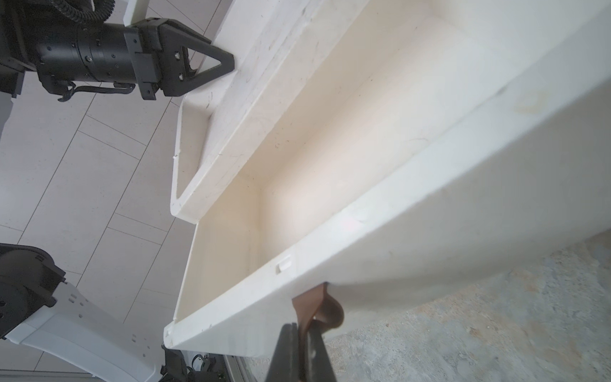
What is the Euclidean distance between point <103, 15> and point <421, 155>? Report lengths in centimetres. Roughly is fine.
34 centimeters.

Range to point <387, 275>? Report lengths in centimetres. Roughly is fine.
9 centimeters.

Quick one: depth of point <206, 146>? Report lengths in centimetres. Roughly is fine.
28 centimeters.

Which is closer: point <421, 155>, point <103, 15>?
Point <421, 155>.

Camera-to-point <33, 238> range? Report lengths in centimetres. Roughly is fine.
53 centimeters.

